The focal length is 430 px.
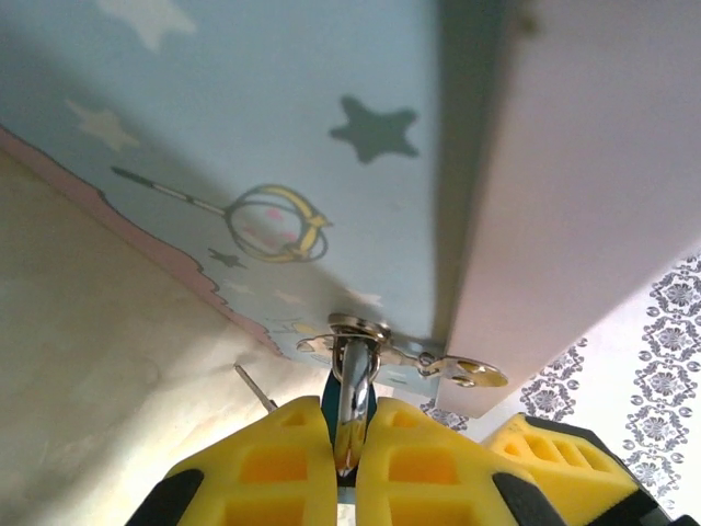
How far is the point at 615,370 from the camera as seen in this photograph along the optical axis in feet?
1.89

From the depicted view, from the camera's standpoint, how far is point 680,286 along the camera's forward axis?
22.30 inches

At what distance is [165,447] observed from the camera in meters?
0.10

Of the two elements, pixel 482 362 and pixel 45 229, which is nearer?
pixel 45 229

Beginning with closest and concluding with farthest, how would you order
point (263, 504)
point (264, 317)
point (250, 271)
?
point (263, 504)
point (250, 271)
point (264, 317)

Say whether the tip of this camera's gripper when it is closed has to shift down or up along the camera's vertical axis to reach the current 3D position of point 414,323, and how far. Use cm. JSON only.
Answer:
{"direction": "up", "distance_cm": 2.3}

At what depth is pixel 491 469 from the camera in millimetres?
64

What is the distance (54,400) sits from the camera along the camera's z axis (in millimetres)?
71

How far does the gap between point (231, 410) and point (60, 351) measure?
0.07m

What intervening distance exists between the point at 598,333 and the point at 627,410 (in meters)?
0.10

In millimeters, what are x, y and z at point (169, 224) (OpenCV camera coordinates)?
(-28, -7, 69)

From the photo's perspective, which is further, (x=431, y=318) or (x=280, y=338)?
(x=280, y=338)

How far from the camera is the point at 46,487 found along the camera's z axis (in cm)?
7.3

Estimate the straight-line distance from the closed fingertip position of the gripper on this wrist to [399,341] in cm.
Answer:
2.1

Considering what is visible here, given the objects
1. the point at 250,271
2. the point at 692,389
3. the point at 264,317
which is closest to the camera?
the point at 250,271

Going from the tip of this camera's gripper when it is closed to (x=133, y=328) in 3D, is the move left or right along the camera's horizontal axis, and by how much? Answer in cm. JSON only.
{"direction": "left", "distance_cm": 4.3}

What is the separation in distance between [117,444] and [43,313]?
0.119 feet

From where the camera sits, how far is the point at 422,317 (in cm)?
7.8

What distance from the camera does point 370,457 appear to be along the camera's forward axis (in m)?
0.07

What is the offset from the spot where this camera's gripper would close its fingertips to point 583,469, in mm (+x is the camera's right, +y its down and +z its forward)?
(76, 31, 43)

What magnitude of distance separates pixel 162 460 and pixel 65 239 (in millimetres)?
63

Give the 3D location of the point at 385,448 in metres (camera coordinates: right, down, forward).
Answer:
(0.007, 0.030, 0.071)

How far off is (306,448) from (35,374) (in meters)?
0.04

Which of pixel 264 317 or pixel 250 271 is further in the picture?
pixel 264 317

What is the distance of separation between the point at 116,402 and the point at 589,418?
647mm

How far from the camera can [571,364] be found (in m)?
0.59

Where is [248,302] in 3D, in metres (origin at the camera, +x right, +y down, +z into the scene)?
(-0.022, 0.008, 0.101)
